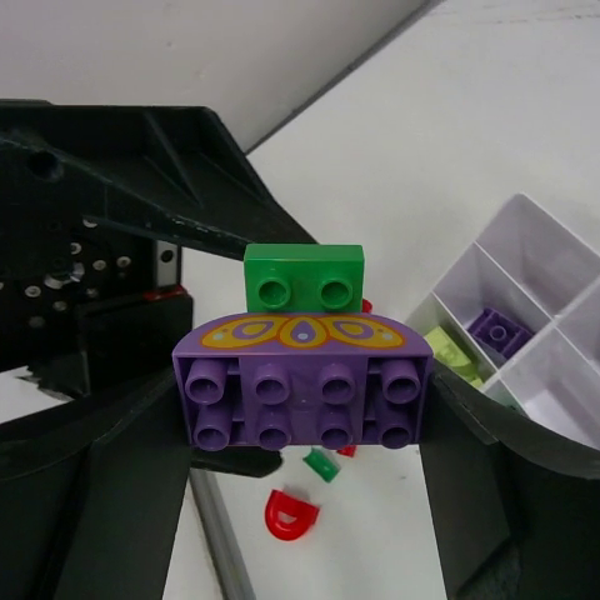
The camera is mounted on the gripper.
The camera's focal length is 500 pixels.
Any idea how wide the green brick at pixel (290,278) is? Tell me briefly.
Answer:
1.8 cm wide.
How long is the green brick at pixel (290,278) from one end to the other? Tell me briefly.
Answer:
Approximately 3.1 cm.
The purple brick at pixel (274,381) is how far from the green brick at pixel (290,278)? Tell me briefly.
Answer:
About 2.7 cm.
